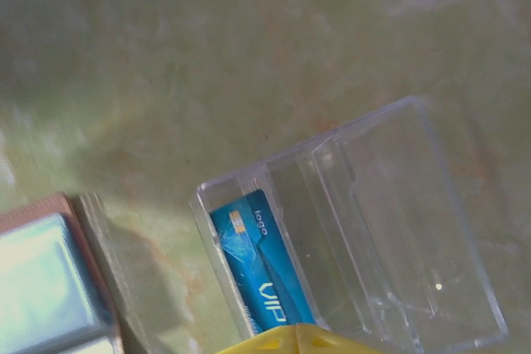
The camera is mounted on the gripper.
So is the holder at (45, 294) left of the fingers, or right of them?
Confirmed: left.
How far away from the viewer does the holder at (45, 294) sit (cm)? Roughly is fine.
Somewhere near 19 centimeters.
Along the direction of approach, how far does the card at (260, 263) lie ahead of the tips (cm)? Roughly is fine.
Approximately 7 centimeters.
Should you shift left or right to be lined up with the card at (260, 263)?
My answer: left.
